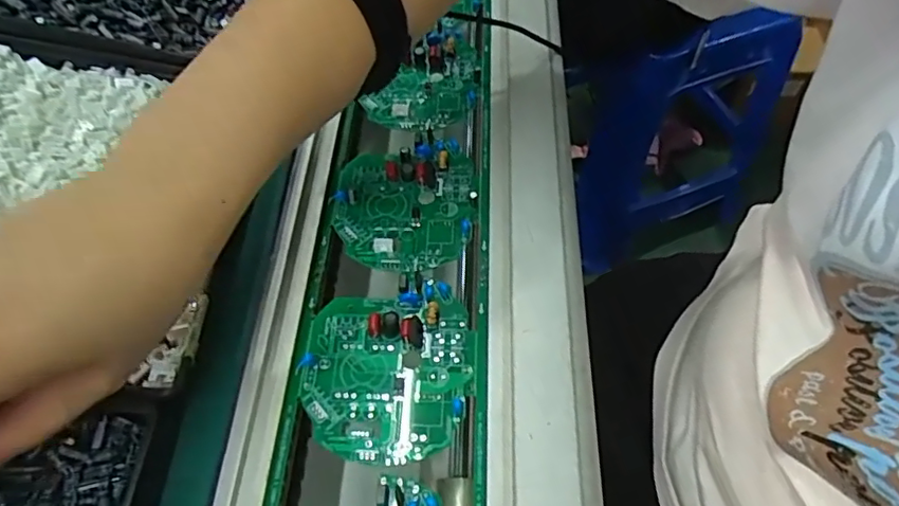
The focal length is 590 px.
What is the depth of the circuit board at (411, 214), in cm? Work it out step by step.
Edges: (331, 210), (476, 210)
True size ≈ 8.5 cm
Size in pixels = 476 - 331 = 145 px
Depth = focal length * true size / size in pixels = 590 * 8.5 / 145 = 34.6 cm
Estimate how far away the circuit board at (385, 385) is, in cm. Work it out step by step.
Edges: (423, 281), (421, 460)
True size ≈ 8.8 cm
Size in pixels = sqrt((423 - 421)^2 + (460 - 281)^2) = 179 px
Depth = focal length * true size / size in pixels = 590 * 8.8 / 179 = 29.0 cm
